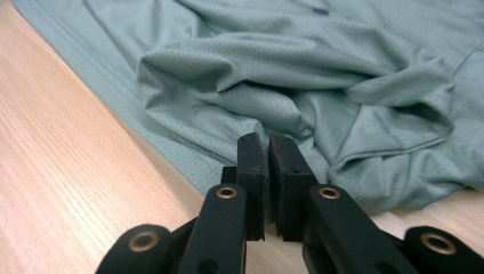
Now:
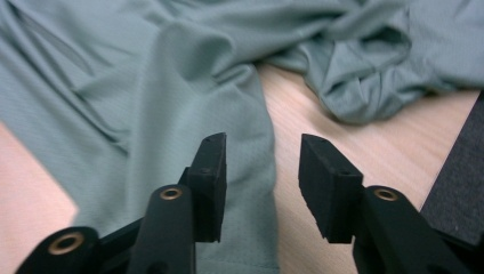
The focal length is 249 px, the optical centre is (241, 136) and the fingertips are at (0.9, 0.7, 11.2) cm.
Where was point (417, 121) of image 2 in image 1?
[451, 217]
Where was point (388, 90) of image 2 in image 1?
[417, 179]
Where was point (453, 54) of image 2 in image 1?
out of view
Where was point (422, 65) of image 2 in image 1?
[465, 157]
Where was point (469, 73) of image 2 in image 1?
out of view
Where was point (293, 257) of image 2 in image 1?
out of view
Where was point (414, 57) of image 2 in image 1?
[456, 144]
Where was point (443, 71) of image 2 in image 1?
out of view
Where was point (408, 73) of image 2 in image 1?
[445, 162]
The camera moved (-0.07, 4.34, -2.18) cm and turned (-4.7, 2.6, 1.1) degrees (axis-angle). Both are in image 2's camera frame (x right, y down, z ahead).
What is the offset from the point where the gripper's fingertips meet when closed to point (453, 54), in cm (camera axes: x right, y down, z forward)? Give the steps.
In image 1: out of view, so can't triangulate
Estimated depth ≈ 17.0 cm
Right of the camera ≈ 14.6 cm
Down from the camera ≈ -5.7 cm
From the fingertips = (right, down, depth) − fingertips = (14.6, -5.7, 17.0) − (0.9, 0.7, 11.2) = (13.7, -6.4, 5.8) cm
Between the fingers? no
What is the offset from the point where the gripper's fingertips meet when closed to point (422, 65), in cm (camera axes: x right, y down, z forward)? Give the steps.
In image 1: (465, 157)
Lens distortion: small
Without the rotation = (465, 157) rotated by (4.7, -2.6, -1.1) degrees = (445, 132)
Shift in y = 132 − 65 = 67 px
Pixels from centre = 132 − 136 = -4 px
Depth = (focal length × move down − pixels from centre × move ahead) ÷ shift = (249 × 4.34 − (-4) × (-2.18)) ÷ 67 = (1080.66 − 8.72) ÷ 67 = 1071.94 ÷ 67 = 16.0 cm
Right of the camera ≈ 11.8 cm
Down from the camera ≈ -4.6 cm
From the fingertips = (right, down, depth) − fingertips = (11.8, -4.6, 16.0) − (0.9, 0.7, 11.2) = (10.9, -5.3, 4.8) cm
Between the fingers? no
